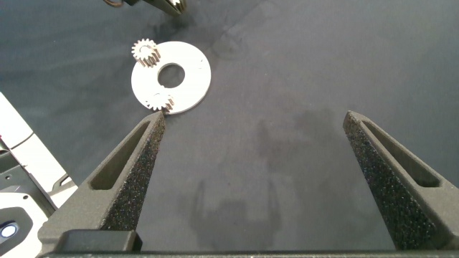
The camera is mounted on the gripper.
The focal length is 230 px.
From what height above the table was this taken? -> 14.5 in.
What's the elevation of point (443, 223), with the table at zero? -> 11.7 in.
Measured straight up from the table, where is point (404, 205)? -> 11.2 in.
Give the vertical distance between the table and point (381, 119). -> 0.0 in.
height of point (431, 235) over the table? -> 11.6 in.
